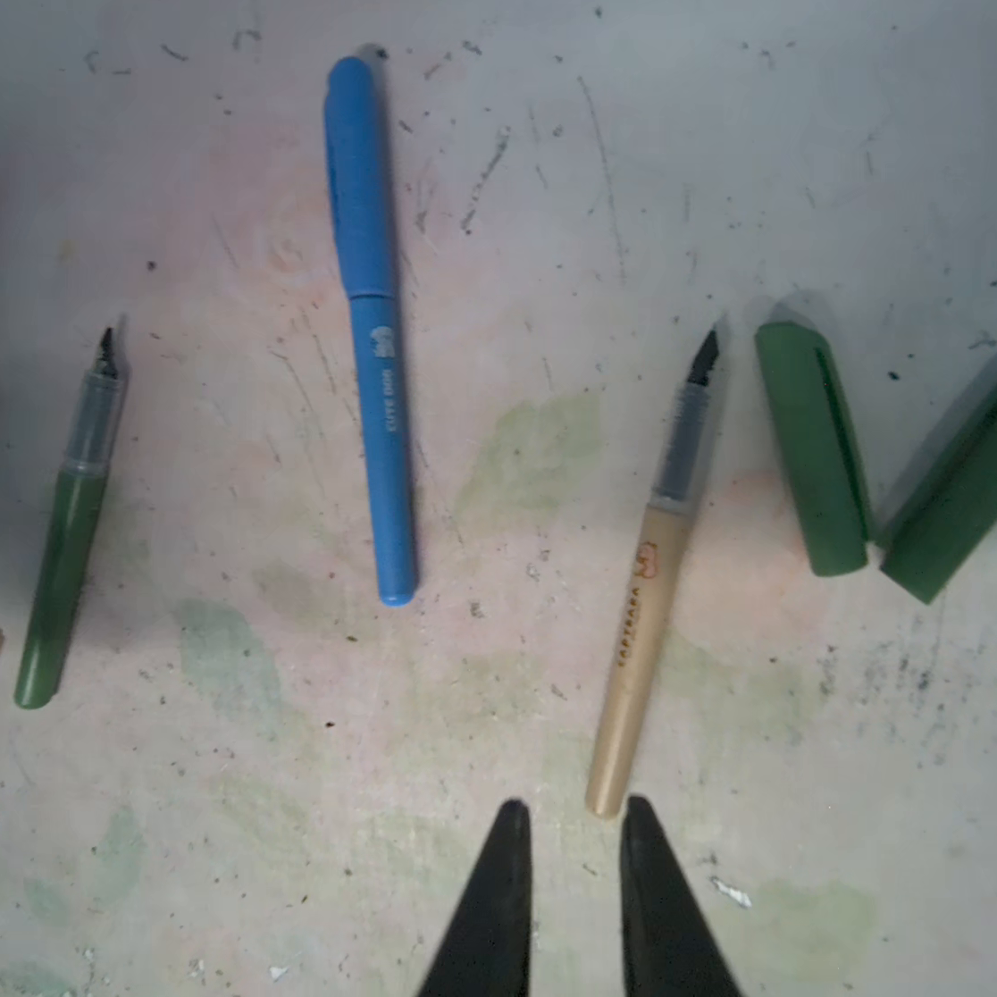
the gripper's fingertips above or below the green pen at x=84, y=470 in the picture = below
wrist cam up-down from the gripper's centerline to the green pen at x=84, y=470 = 0.5 cm up
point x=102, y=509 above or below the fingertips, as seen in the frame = above
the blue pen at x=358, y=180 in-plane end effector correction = 5.6 cm to the left; 8.3 cm up
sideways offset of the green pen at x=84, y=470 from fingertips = 15.3 cm to the left
